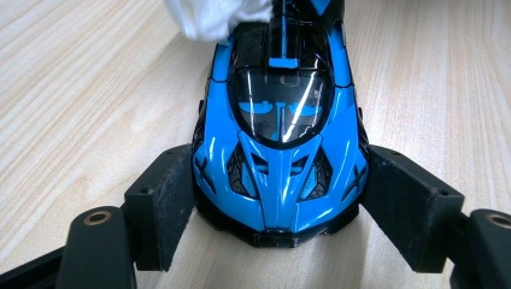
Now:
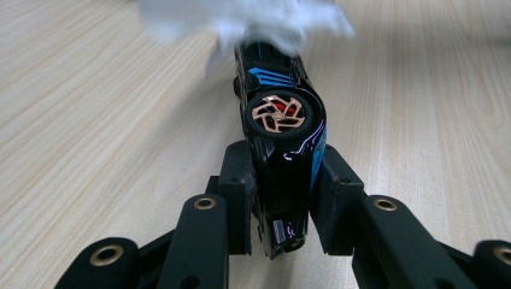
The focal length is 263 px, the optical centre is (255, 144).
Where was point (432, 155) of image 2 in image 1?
[436, 95]
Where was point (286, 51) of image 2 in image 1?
moved
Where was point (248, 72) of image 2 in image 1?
moved
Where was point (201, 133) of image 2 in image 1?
[185, 63]
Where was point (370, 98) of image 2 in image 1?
[376, 31]
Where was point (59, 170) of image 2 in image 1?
[32, 98]
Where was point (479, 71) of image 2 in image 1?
[509, 3]
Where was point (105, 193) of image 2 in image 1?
[81, 123]
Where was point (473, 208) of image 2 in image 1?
[472, 151]
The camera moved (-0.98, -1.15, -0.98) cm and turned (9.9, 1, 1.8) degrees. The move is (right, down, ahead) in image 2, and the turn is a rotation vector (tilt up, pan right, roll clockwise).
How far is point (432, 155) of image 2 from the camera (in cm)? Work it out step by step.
Same point in image 1: (436, 95)
Lens distortion: small
Without the rotation = (436, 95) rotated by (-9.9, -1, -1.8) degrees = (425, 136)
Shift in y = 136 - 155 = -19 px
Pixels from centre = 136 - 144 = -8 px
Depth = (focal length · move down - pixels from centre · move ahead) / shift = (263 · (-1.15) - (-8) · (-0.98)) / (-19) = (-302.45 - 7.84) / (-19) = -310.29 / (-19) = 16.3 cm
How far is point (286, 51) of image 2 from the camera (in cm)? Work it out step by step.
Same point in image 1: it moved, so can't triangulate
Depth ≈ 9.2 cm
